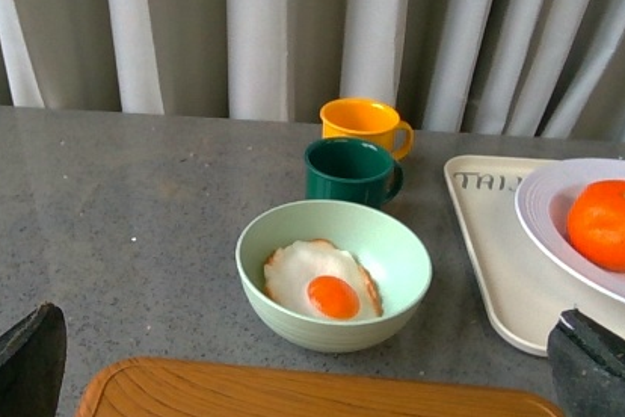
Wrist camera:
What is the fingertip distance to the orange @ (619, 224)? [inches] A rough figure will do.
18
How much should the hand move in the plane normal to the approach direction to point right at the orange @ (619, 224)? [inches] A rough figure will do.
right 11 / down 7
